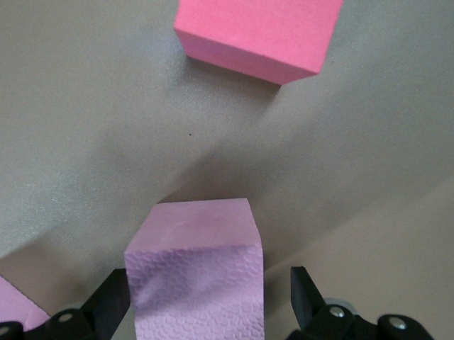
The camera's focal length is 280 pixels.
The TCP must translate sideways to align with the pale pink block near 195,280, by 4 mm to the left.
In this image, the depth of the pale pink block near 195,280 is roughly 117 mm.
